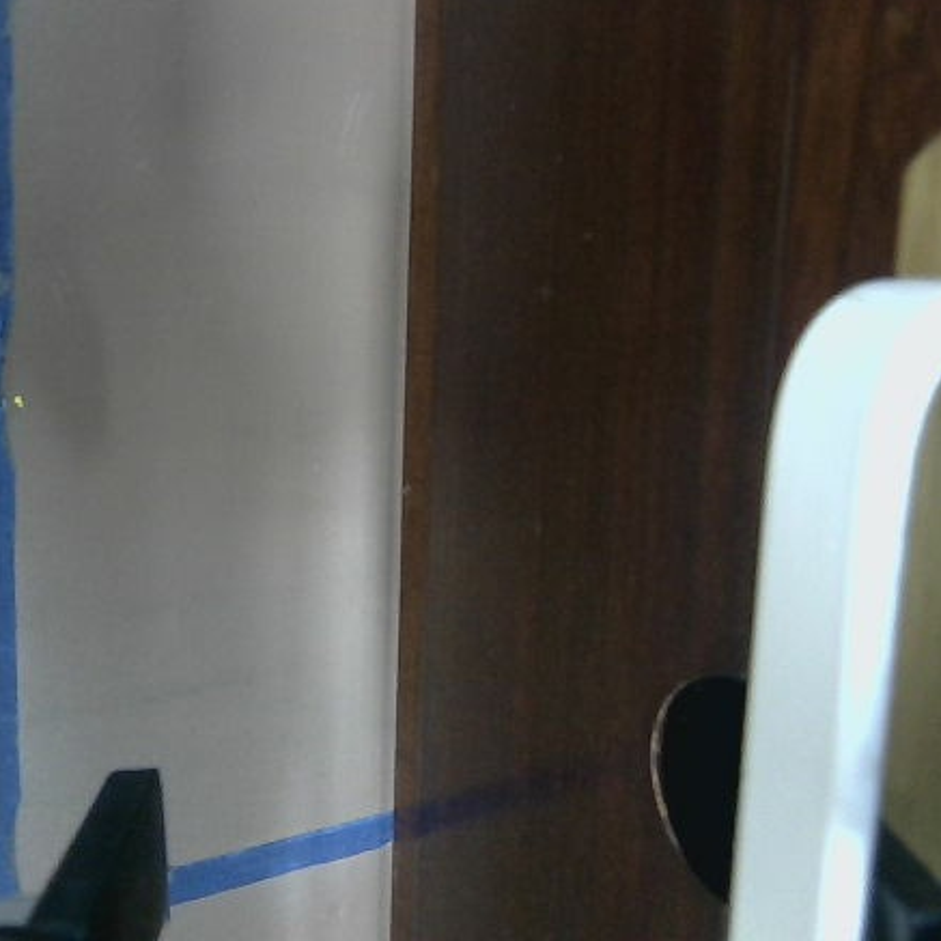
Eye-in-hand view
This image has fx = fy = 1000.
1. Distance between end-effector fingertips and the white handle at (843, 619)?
0.076 meters
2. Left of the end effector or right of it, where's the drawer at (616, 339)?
right
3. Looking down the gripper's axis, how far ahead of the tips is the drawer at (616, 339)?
0.035 meters
